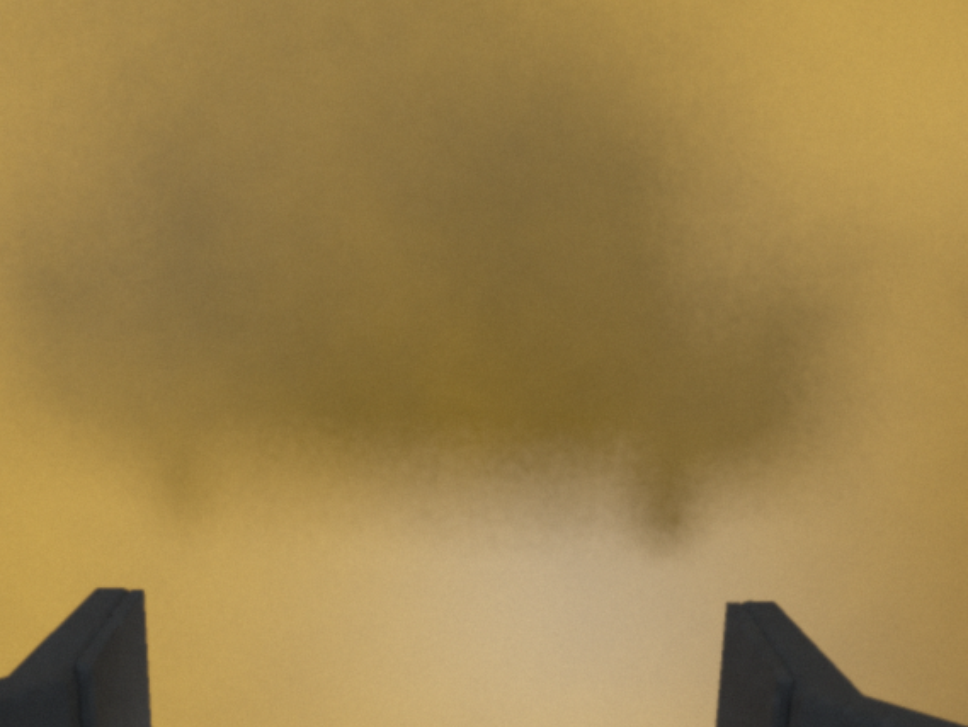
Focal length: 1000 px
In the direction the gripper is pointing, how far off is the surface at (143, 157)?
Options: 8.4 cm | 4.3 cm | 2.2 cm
4.3 cm
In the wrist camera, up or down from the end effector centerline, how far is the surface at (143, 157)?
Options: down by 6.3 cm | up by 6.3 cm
up by 6.3 cm
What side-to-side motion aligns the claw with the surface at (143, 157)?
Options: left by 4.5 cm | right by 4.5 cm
left by 4.5 cm
